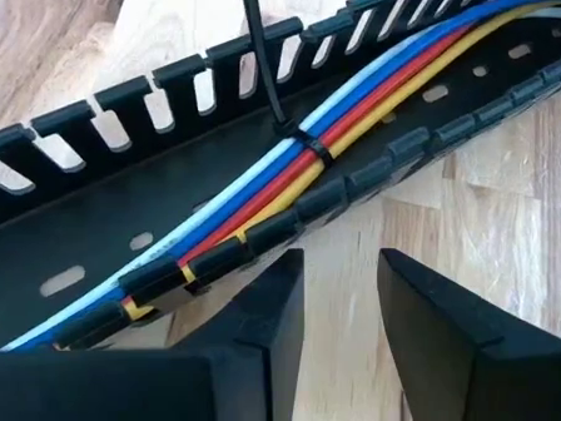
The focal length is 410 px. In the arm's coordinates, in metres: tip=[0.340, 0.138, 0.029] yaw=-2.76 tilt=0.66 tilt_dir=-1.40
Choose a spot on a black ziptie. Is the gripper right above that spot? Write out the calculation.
Black ziptie: at (311, 143)
Spot straight below the gripper: (324, 282)
Offset right in the image ≈ -0.009 m
Offset up in the image ≈ 0.038 m
Image right, in the arm's axes = (cos(yaw), sin(yaw)) = (cos(-2.76), sin(-2.76)) = (-0.928, -0.372)
Image up, in the arm's axes = (-sin(yaw), cos(yaw)) = (0.372, -0.928)
Move = offset right × image right + offset up × image up = -0.009 × (-0.928, -0.372) + 0.038 × (0.372, -0.928) = (0.022, -0.032) m
Target = tip + move = (0.340, 0.138) + (0.022, -0.032) = (0.362, 0.106) m
Length of the move = √(0.022² + (-0.032)²) = 0.039 m
Lined up (within 0.02 m)? 0.039 ≥ 0.02, so no
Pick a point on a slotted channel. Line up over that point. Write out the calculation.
Slotted channel: at (95, 202)
Spot straight below the gripper: (324, 282)
Offset right in the image ≈ -0.074 m
Offset up in the image ≈ 0.021 m
Image right, in the arm's axes = (cos(yaw), sin(yaw)) = (cos(-2.76), sin(-2.76)) = (-0.928, -0.372)
Image up, in the arm's axes = (-sin(yaw), cos(yaw)) = (0.372, -0.928)
Move = offset right × image right + offset up × image up = -0.074 × (-0.928, -0.372) + 0.021 × (0.372, -0.928) = (0.076, 0.008) m
Target = tip + move = (0.340, 0.138) + (0.076, 0.008) = (0.416, 0.146) m
Length of the move = √(0.076² + 0.008²) = 0.076 m
Already lined up (within 0.02 m)? 0.076 ≥ 0.02, so no
